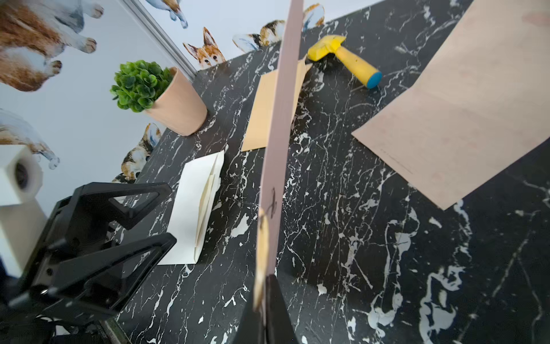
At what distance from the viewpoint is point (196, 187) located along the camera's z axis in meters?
0.413

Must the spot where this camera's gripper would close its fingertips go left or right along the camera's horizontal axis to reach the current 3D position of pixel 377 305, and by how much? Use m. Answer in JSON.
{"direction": "right", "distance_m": 0.108}

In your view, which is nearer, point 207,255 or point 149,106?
point 207,255

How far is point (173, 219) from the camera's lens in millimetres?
407

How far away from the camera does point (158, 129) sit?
70.2 centimetres

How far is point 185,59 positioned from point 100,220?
0.729 m

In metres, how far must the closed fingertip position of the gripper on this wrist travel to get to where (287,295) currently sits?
0.165

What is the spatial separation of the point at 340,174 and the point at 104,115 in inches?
26.96

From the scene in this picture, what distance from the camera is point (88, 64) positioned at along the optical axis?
1.780 ft

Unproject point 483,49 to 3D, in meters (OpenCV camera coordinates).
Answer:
(0.249, -0.133, 0.221)

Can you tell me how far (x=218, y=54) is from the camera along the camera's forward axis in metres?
0.678

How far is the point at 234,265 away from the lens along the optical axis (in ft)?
0.949

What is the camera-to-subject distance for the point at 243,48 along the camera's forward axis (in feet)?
2.059

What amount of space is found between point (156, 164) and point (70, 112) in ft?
0.811

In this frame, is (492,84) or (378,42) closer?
(492,84)

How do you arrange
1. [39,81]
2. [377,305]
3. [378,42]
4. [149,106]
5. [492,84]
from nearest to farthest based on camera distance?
[377,305] → [492,84] → [378,42] → [149,106] → [39,81]

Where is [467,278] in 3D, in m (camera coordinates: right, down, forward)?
(0.176, 0.085, 0.168)

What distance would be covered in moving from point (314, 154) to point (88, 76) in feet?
2.195

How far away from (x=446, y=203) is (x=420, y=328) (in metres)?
0.113

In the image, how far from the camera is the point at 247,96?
0.486m

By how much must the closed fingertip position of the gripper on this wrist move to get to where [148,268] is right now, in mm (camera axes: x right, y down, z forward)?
(-108, 30, 80)

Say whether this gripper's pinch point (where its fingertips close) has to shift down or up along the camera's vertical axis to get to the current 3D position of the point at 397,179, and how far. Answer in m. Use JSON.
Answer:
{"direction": "up", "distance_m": 0.045}

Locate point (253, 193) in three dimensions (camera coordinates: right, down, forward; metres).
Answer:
(-0.023, 0.031, 0.333)

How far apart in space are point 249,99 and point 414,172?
1.217ft

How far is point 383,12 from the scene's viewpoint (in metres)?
0.378

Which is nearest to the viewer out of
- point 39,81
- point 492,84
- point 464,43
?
point 492,84

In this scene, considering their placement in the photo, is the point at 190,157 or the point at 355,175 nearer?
the point at 355,175
